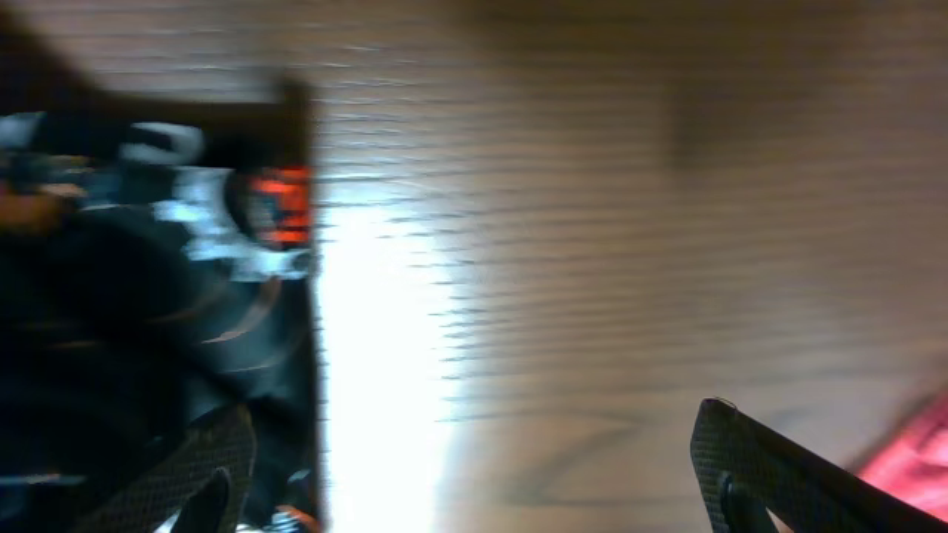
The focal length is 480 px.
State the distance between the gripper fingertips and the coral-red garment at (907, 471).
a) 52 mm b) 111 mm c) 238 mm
c
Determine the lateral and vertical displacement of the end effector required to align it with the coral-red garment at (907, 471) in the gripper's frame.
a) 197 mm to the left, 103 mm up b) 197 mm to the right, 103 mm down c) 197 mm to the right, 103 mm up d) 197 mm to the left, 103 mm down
b
